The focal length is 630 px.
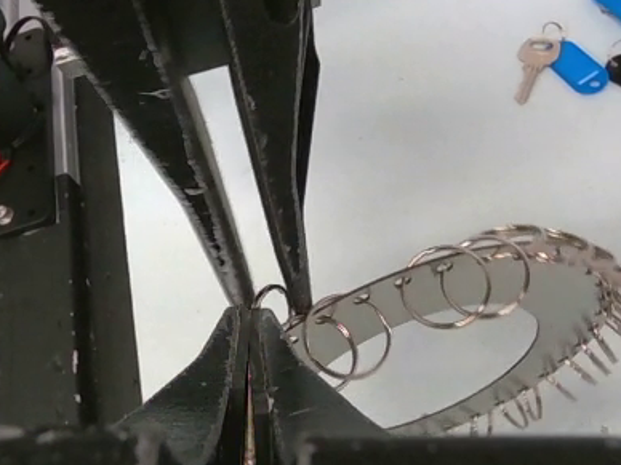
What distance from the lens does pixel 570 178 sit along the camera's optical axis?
0.394 meters

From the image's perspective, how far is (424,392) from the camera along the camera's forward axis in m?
0.351

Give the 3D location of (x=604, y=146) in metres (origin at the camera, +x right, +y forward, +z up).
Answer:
(0.179, 0.400, 0.053)

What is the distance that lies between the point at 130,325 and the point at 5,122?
187 mm

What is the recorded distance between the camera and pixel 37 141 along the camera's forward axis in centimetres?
47.1

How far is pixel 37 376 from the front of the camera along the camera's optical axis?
39.1 centimetres

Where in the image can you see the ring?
(576,318)

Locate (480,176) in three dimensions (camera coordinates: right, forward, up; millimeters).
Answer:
(106, 405, 35)

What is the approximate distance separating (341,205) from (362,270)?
0.049 meters

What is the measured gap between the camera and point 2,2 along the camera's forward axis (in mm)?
568

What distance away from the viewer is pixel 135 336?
0.401m

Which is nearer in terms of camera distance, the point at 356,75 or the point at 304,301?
the point at 304,301

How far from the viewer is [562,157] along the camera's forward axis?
40.1cm

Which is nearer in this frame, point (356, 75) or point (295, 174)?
point (295, 174)

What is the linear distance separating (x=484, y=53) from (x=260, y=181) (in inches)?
13.58

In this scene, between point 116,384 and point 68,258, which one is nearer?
point 116,384

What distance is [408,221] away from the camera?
0.399 metres

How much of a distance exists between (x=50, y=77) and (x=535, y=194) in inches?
15.05
